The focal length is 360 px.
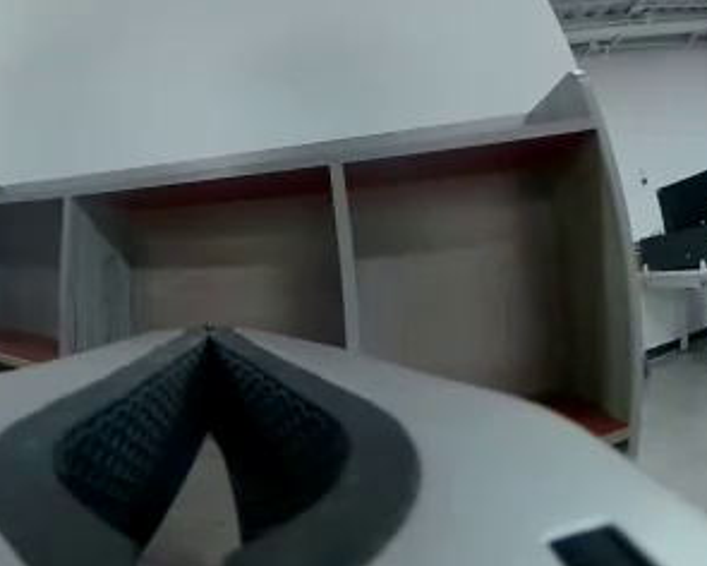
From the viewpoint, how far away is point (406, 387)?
0.303ft

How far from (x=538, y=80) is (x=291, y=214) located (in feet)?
1.190

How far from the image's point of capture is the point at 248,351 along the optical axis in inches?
3.94

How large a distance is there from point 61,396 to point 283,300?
0.378 metres

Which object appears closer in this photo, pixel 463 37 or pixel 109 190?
pixel 109 190

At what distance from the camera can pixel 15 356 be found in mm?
316

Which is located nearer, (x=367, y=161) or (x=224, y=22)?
(x=367, y=161)

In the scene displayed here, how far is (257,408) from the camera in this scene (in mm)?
97

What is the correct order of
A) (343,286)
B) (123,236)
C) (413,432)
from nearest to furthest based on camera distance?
(413,432) → (343,286) → (123,236)

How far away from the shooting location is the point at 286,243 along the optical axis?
0.435 meters

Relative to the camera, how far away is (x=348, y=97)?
16.95 inches

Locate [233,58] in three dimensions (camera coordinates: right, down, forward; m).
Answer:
(-0.152, -0.312, 0.424)

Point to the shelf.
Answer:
(353, 253)

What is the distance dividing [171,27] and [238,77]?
166 mm

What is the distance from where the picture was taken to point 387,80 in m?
0.430

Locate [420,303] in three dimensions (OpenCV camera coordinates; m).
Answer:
(0.074, 0.023, 0.439)

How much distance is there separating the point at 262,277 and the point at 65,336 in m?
0.241

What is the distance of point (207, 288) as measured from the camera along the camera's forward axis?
1.438 feet
